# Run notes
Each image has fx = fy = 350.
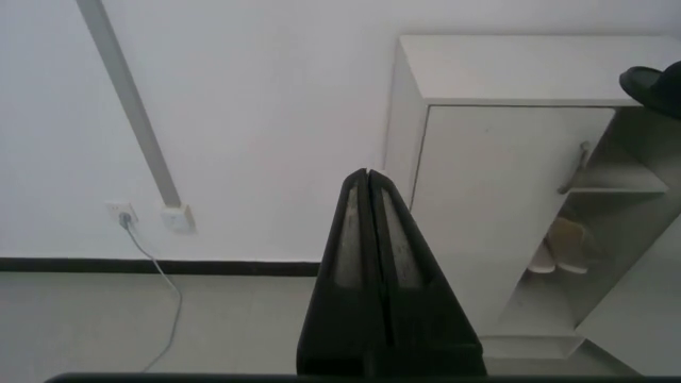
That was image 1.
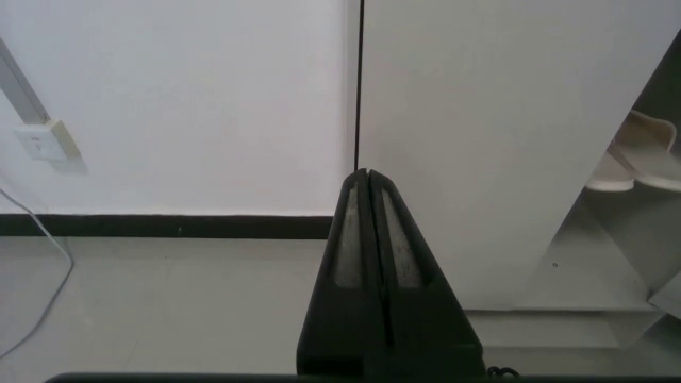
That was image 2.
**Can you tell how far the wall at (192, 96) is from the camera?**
approximately 0.693 meters

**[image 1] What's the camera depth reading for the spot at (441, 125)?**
approximately 0.524 meters

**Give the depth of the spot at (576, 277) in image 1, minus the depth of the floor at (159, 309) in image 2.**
0.210 meters

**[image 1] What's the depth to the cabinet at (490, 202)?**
approximately 0.636 meters

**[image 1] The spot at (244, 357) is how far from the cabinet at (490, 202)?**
approximately 0.899 meters

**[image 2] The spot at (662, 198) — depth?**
approximately 0.617 meters

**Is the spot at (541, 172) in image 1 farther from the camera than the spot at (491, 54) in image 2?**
yes

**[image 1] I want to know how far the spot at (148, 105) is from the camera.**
approximately 0.871 meters

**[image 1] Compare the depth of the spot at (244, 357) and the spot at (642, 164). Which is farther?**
the spot at (244, 357)

